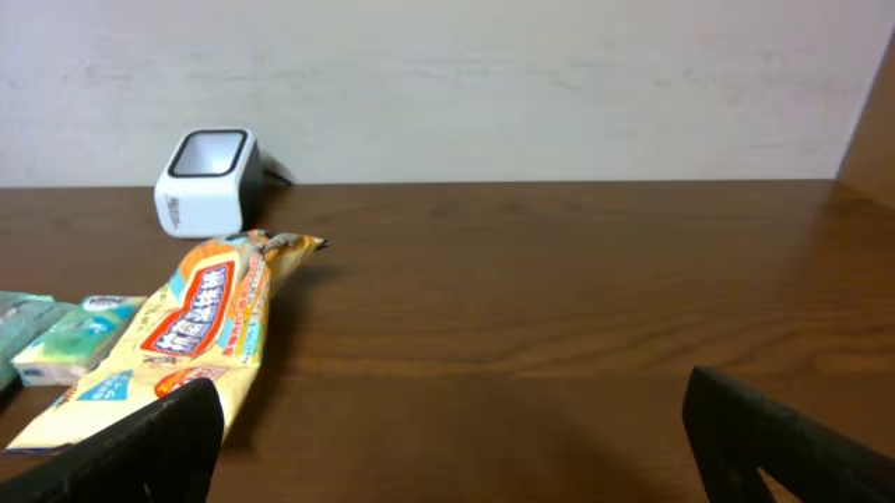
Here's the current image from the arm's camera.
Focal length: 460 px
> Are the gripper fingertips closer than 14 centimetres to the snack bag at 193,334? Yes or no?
No
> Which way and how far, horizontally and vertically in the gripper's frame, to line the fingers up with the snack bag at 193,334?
Left by 17.1 centimetres and down by 10.9 centimetres
